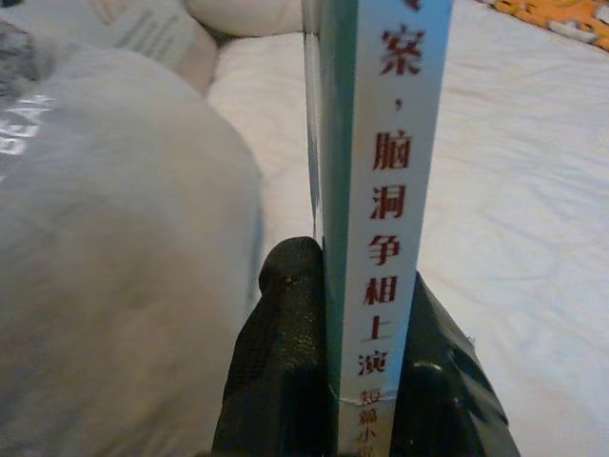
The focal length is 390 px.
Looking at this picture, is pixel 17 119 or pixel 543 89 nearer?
pixel 17 119

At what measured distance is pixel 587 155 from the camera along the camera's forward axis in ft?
1.579

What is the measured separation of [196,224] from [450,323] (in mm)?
260

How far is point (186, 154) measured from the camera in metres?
0.337

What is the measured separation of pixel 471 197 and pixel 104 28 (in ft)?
1.850

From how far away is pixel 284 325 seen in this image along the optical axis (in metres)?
0.063

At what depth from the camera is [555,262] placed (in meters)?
0.366

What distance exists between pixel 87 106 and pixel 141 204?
0.100 m

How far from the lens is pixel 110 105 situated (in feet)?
1.022

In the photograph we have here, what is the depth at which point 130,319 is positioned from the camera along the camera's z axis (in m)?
0.229

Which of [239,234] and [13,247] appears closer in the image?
[13,247]

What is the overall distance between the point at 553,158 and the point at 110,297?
514mm

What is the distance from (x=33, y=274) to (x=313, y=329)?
200 mm

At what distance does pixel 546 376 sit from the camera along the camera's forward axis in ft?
0.958

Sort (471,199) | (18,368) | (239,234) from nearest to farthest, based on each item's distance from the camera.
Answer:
(18,368) < (239,234) < (471,199)

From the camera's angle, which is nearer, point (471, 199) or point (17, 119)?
point (17, 119)

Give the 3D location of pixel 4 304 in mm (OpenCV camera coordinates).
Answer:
(-150, 37, 190)

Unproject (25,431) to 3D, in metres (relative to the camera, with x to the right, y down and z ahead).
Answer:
(-0.140, 0.100, 0.191)

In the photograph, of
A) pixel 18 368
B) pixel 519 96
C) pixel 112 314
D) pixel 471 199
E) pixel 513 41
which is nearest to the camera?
pixel 18 368

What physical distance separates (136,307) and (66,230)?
6.0 cm

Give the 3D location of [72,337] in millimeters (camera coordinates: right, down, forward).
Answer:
(-126, 58, 205)

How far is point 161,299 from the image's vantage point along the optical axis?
0.247 m

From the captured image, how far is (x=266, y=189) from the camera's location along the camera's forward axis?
518 millimetres
